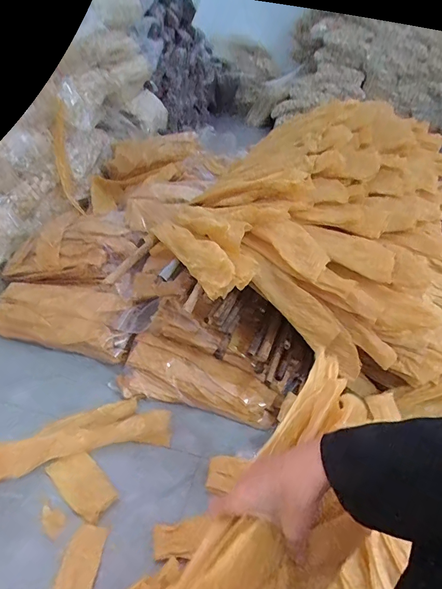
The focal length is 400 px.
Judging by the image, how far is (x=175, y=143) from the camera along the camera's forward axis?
145.8 cm

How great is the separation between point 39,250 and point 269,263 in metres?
0.648

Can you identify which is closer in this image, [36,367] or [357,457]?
[357,457]

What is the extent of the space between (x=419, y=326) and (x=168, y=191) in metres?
0.776

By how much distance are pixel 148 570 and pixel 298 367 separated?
48.3cm

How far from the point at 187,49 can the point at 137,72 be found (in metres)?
0.717

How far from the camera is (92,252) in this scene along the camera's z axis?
1013 mm

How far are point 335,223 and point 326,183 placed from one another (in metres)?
0.129

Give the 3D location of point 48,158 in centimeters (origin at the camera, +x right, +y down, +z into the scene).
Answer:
(-52.4, -41.4, 121.0)

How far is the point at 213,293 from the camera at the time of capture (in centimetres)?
68.7

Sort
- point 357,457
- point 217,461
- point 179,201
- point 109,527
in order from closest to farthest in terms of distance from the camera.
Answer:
point 357,457
point 109,527
point 217,461
point 179,201

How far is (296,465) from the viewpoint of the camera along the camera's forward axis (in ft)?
1.206

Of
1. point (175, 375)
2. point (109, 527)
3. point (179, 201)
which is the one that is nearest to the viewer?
point (109, 527)

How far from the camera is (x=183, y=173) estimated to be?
132.3 centimetres

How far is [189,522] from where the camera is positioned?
67.8cm

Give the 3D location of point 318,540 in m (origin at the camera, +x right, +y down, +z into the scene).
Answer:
(0.098, 0.249, 0.402)

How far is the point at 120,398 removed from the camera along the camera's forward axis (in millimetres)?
907

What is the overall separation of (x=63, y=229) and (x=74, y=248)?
11.4 cm

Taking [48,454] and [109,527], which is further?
[48,454]

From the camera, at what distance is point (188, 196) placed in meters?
1.122

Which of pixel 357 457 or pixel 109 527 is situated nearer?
pixel 357 457

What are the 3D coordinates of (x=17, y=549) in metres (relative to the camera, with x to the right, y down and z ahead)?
(-0.341, 0.428, 0.667)

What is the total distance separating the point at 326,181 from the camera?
0.880 metres
